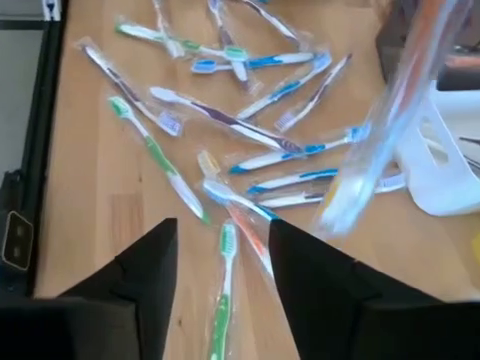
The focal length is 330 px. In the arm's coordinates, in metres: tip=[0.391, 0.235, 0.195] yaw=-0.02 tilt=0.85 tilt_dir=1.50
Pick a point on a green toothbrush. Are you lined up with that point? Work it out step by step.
Green toothbrush: at (223, 312)
Where the gripper would land if lowered straight down: (193, 306)
Gap right in the image ~ 0.027 m
Gap up in the image ~ -0.005 m
Image right, in the arm's axes = (cos(yaw), sin(yaw)) = (cos(-0.02), sin(-0.02)) = (1.000, -0.020)
Image up, in the arm's axes = (-sin(yaw), cos(yaw)) = (0.020, 1.000)
Move = gap right * image right + gap up * image up = 0.027 * (1.000, -0.020) + (-0.005) * (0.020, 1.000) = (0.027, -0.006) m
Goal = tip + move = (0.391, 0.235) + (0.027, -0.006) = (0.418, 0.229) m
Length of the move = sqrt(0.027**2 + (-0.006)**2) = 0.028 m
Lined up (within 0.02 m)? 0.028 >= 0.02, so no
